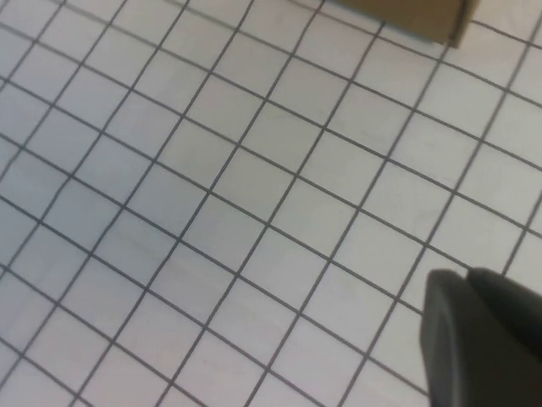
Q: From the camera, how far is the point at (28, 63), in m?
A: ~0.418 m
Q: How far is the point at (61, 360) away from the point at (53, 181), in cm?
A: ~13.0 cm
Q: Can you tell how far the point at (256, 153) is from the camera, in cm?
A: ~36.8 cm
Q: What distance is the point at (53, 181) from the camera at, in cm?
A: ~38.7 cm
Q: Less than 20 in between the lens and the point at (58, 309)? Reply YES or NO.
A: YES
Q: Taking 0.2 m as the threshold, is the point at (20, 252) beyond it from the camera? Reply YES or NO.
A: YES
